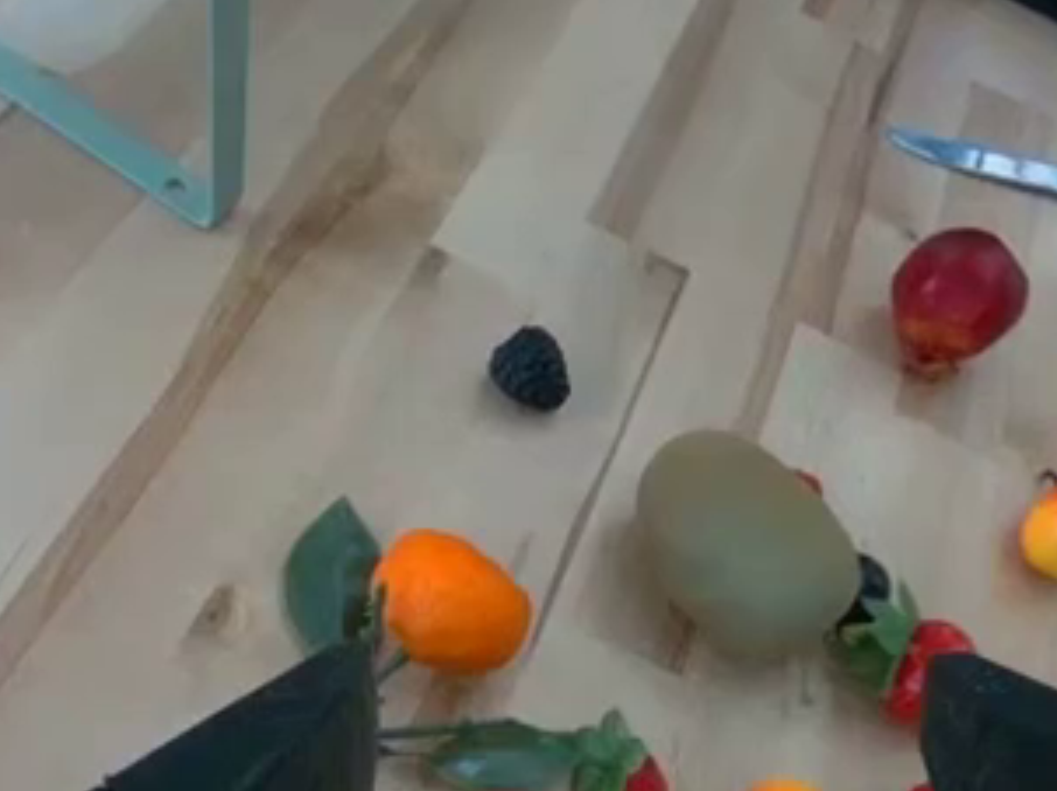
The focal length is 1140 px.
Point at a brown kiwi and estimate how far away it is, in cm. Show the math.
Position in the image: (747, 540)
Endpoints: (651, 457), (827, 633)
Size in pixels = √((827 - 651)² + (633 - 457)²) = 249 px
Real size ≈ 7.2 cm
Distance = focal length · real size / size in pixels = 1140 · 7.2 / 249 = 33.0 cm
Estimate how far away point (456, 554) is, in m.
0.293
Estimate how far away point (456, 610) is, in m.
0.285
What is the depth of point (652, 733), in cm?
32.3
